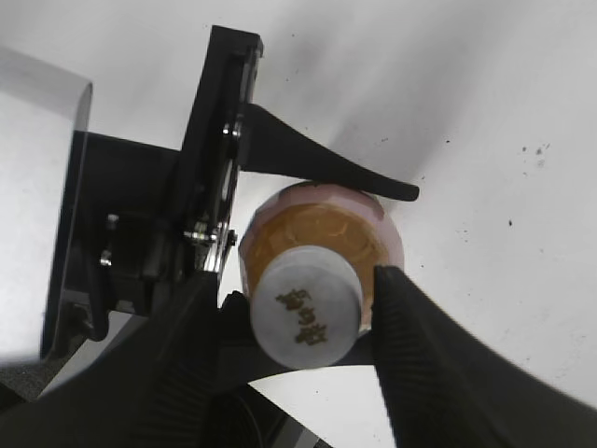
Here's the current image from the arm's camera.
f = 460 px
closer one? the cap at (307, 311) / the spot at pixel (242, 88)
Tell me briefly.
Pretty sure it's the cap at (307, 311).

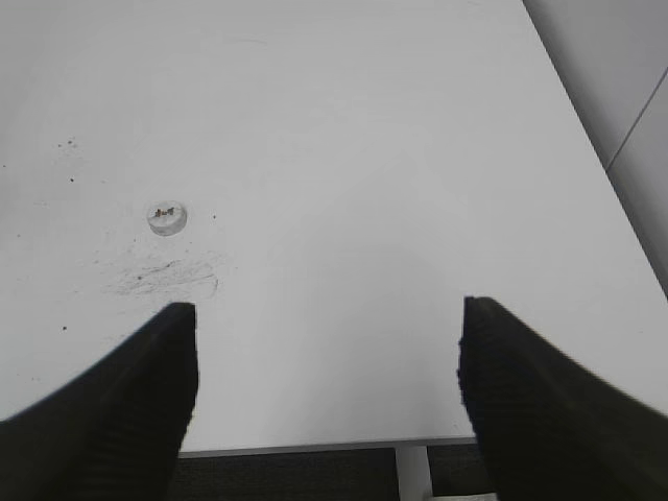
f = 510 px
closer one? the leg at (412, 473) / the spot at pixel (224, 57)
Tell me briefly.
Pretty sure it's the spot at pixel (224, 57).

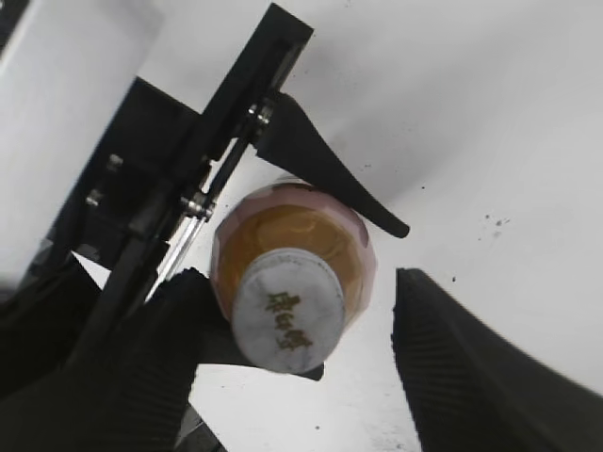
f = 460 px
closer one? the cap at (287, 314) / the spot at pixel (10, 178)
Tell me briefly.
Pretty sure it's the spot at pixel (10, 178).

